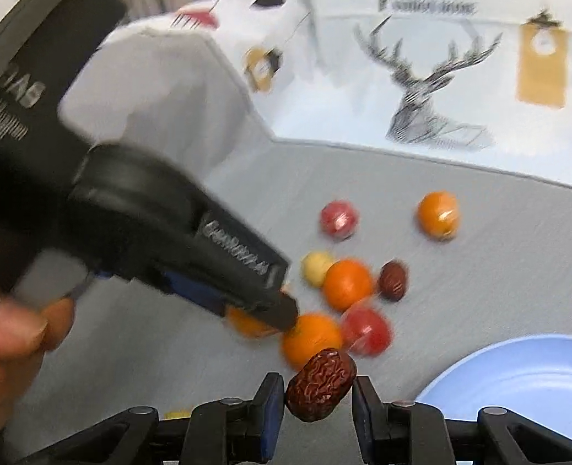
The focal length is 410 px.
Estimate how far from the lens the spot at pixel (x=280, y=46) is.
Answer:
The camera is 518 millimeters from the spot at pixel (x=280, y=46).
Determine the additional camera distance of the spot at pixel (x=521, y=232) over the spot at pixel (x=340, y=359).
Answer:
The gap is 165 millimeters.
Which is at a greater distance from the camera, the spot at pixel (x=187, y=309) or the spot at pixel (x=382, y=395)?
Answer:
The spot at pixel (x=187, y=309) is more distant.
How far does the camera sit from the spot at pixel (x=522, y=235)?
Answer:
Maybe 305 millimeters.
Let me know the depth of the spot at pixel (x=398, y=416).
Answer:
I'd say 95 millimeters.
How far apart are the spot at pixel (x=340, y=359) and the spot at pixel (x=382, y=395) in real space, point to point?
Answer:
The distance is about 99 millimeters.
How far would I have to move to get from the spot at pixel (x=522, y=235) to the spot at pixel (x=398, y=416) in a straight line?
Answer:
It's about 274 millimeters.
